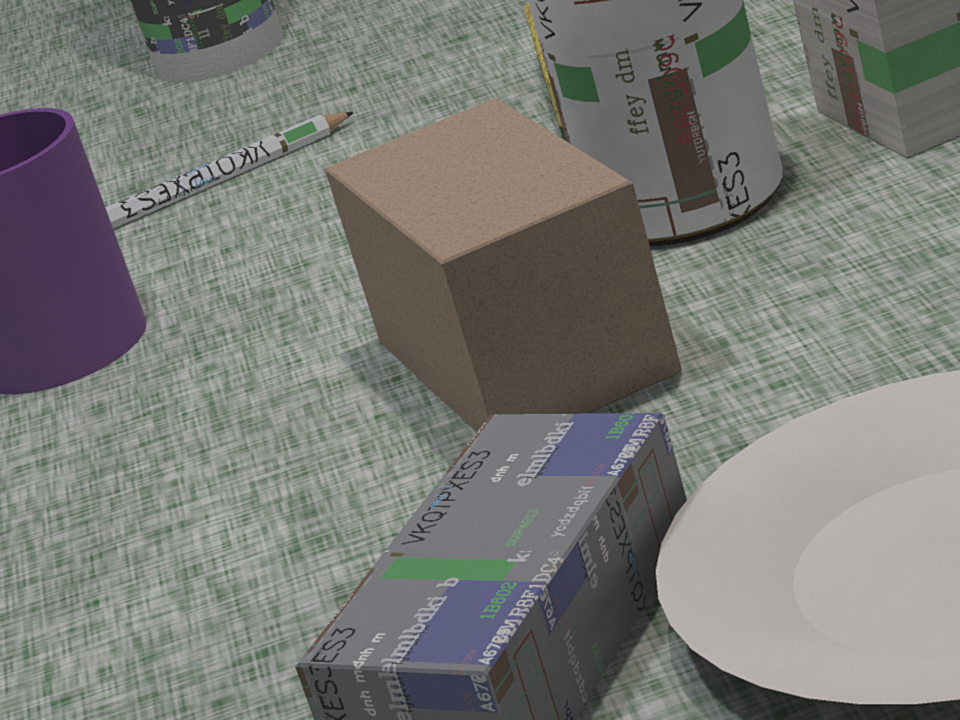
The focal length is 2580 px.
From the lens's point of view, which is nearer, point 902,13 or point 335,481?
point 335,481

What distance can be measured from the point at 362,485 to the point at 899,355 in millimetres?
176

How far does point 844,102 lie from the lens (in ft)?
3.188

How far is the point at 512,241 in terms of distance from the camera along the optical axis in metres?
0.801

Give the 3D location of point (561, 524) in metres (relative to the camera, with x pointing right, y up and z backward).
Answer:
(0.022, -0.044, -0.694)

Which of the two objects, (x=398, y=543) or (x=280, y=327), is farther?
(x=280, y=327)

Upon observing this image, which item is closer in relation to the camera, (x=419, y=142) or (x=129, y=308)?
(x=419, y=142)

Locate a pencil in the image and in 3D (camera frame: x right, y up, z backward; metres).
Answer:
(223, 168), at (-0.109, 0.082, -1.099)

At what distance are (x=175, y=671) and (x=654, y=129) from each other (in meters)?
0.270

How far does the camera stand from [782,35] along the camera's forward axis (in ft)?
3.545

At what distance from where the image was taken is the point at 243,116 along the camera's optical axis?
1169 millimetres

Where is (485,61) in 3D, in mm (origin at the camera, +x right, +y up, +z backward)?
(2, 133, -1148)

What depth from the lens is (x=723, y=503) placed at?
0.733 metres

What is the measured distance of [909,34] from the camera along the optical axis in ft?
3.024

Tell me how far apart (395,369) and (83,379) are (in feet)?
0.439

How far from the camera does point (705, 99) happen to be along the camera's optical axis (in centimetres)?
90.2

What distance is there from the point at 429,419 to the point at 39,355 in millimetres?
177

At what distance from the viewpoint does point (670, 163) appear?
2.981ft
